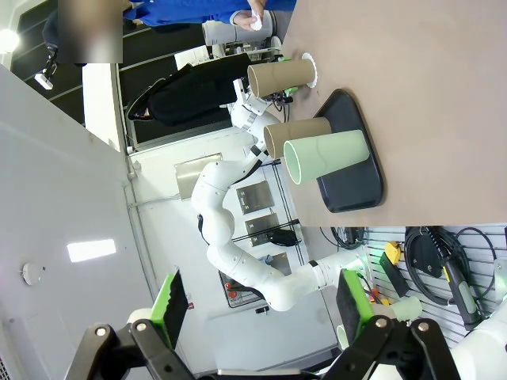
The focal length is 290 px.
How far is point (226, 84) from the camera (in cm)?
242.5
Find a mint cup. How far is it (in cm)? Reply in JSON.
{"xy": [312, 157], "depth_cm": 51.1}
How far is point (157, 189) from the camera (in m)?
4.269
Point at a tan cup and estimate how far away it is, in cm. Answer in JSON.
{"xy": [277, 134], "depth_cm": 65.4}
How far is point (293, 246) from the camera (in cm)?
415.4
